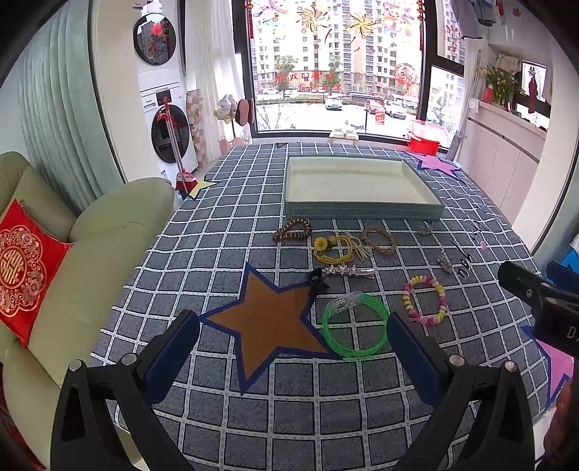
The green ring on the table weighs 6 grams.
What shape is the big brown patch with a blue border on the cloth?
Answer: It is shaped like a star.
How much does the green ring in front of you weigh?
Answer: 6 grams.
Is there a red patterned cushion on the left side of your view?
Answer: Yes, there is.
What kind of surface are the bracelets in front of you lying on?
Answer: A dark checked tablecloth.
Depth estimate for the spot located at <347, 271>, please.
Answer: 271 mm
